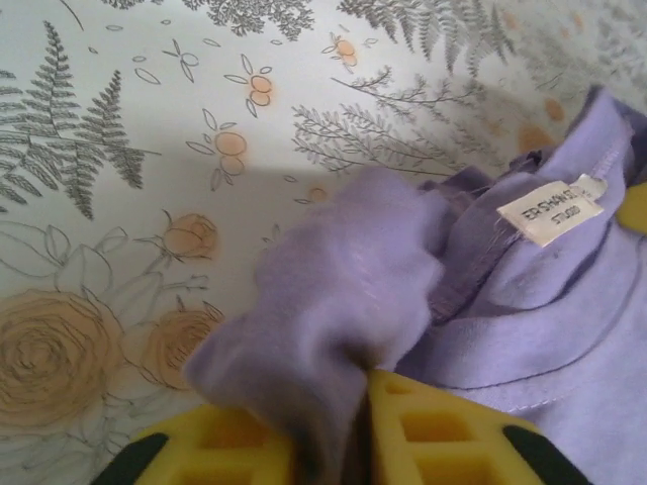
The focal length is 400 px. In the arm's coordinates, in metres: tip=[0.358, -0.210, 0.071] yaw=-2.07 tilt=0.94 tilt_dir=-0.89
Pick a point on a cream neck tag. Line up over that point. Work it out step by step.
Cream neck tag: at (556, 207)
Where the gripper would land: (263, 394)
Offset right in the image ≈ 0.074 m
Offset up in the image ≈ 0.056 m
Image right, in the arm's axes = (cos(yaw), sin(yaw)) = (cos(-2.07), sin(-2.07)) = (-0.479, -0.878)
Image up, in the arm's axes = (-sin(yaw), cos(yaw)) = (0.878, -0.479)
Move = offset right · image right + offset up · image up = 0.074 · (-0.479, -0.878) + 0.056 · (0.878, -0.479) = (0.014, -0.092) m
New position = tip + move = (0.358, -0.210) + (0.014, -0.092) = (0.372, -0.302) m
Length of the move = √(0.014² + (-0.092)²) = 0.093 m
Lined up to begin with (within 0.02 m)? 0.093 ≥ 0.02, so no
